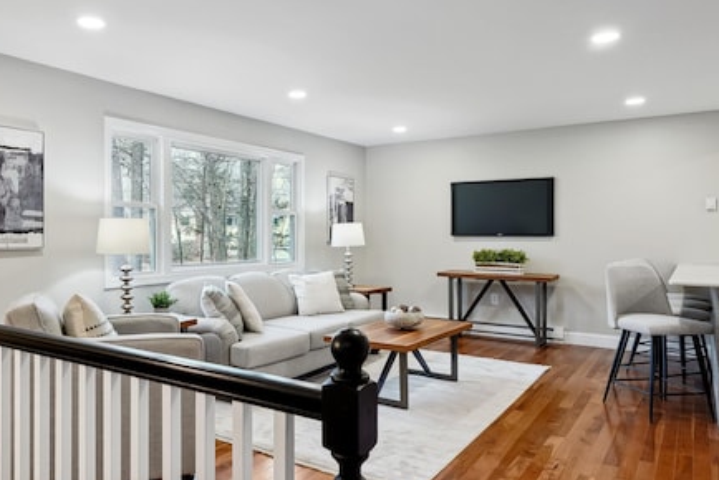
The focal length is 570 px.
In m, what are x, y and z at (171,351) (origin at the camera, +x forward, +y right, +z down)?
(2.41, -0.83, 0.49)

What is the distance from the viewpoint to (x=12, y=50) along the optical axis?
132 inches

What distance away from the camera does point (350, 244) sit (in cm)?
625

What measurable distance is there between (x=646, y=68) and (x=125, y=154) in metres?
3.89

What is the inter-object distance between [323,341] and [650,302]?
2.49 meters

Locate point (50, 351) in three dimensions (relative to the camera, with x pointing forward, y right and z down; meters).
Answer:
(1.39, -0.80, 0.29)

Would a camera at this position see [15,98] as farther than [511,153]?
No

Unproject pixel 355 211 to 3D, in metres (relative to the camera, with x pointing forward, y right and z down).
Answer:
(7.29, -0.07, -0.37)

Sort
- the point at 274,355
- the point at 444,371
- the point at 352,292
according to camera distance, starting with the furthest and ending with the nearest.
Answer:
1. the point at 352,292
2. the point at 444,371
3. the point at 274,355

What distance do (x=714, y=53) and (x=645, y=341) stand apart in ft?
10.1

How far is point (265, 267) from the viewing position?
19.0 feet

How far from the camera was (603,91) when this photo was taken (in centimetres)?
487

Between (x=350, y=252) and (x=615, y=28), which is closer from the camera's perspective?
(x=615, y=28)

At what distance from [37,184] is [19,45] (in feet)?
2.90

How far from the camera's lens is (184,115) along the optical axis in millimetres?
4783

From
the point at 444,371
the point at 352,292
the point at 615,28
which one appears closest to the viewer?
the point at 615,28

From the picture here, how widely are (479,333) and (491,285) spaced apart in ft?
1.93

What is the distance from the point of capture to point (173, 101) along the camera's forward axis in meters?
4.67

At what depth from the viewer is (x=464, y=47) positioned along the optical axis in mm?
3625

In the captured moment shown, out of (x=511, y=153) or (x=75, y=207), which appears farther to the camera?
(x=511, y=153)

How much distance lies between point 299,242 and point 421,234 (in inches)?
66.3

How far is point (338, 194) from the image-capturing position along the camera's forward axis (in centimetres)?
692

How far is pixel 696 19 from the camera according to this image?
3.28 metres
